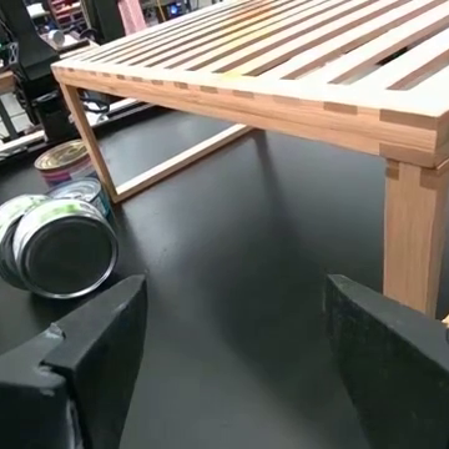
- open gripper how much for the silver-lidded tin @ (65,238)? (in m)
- From the image, the width of the silver-lidded tin @ (65,238) is estimated at 0.082 m.
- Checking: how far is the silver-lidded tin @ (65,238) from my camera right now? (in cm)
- In camera coordinates, the silver-lidded tin @ (65,238) has a depth of 33.6 cm.
